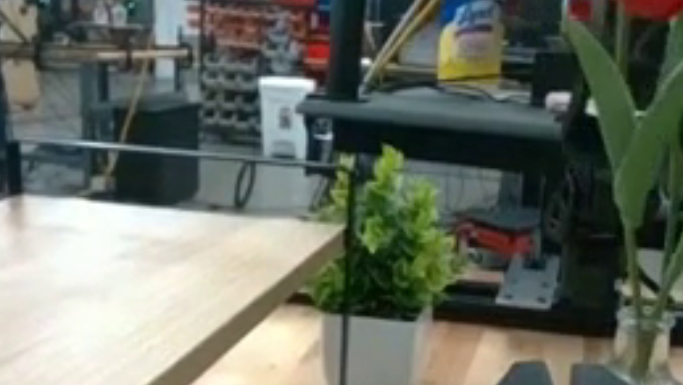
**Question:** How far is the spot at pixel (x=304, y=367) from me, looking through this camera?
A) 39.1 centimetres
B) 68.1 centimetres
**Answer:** B

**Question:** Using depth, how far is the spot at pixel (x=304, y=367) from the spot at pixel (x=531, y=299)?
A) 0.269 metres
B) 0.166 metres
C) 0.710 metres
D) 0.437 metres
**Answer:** A

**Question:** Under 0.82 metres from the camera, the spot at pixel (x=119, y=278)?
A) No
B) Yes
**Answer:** B

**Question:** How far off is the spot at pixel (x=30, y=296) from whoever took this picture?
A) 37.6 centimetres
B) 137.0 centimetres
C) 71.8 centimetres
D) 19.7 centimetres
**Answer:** A

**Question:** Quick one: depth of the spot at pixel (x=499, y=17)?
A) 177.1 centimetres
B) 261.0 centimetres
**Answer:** A

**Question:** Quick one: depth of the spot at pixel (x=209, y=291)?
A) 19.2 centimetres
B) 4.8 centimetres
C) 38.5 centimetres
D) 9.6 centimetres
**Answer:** C

